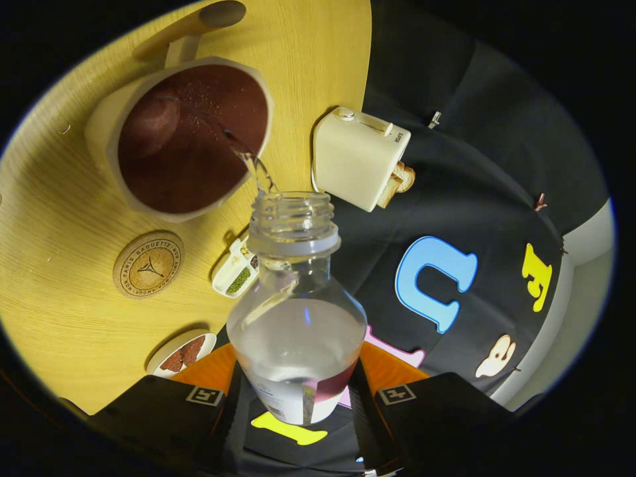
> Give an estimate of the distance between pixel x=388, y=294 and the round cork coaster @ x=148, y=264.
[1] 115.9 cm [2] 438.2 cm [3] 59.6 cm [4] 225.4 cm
[3] 59.6 cm
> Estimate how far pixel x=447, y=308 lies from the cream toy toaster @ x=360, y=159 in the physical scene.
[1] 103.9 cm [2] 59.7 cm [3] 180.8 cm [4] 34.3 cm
[2] 59.7 cm
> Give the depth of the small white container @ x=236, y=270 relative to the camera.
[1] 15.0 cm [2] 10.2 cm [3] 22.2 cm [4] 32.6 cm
[4] 32.6 cm
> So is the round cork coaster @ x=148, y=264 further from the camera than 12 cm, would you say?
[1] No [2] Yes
[2] Yes
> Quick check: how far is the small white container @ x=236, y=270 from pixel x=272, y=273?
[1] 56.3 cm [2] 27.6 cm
[2] 27.6 cm
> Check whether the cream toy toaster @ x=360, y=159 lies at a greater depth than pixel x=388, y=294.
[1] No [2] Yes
[1] No
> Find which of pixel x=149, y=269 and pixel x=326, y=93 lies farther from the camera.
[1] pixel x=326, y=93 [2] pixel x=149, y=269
[1] pixel x=326, y=93
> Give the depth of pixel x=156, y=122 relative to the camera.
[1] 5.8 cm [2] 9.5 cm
[2] 9.5 cm
